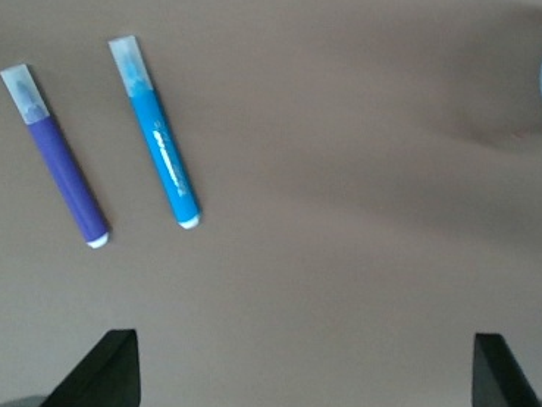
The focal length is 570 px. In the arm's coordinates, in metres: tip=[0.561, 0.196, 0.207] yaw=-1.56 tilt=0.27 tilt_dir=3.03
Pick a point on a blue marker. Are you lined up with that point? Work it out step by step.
Blue marker: pixel (127, 50)
Spot straight below the gripper: (340, 108)
Error right in the image ≈ -0.129 m
Error up in the image ≈ 0.039 m
Image right, in the arm's axes = (cos(yaw), sin(yaw)) = (cos(-1.56), sin(-1.56)) = (0.011, -1.000)
Image up, in the arm's axes = (-sin(yaw), cos(yaw)) = (1.000, 0.011)
Move = error right · image right + error up · image up = -0.129 · (0.011, -1.000) + 0.039 · (1.000, 0.011) = (0.038, 0.129) m
Target = tip + move = (0.561, 0.196) + (0.038, 0.129) = (0.599, 0.325) m
Length of the move = √(0.038² + 0.129²) = 0.134 m
Lined up (within 0.02 m)? 0.134 ≥ 0.02, so no
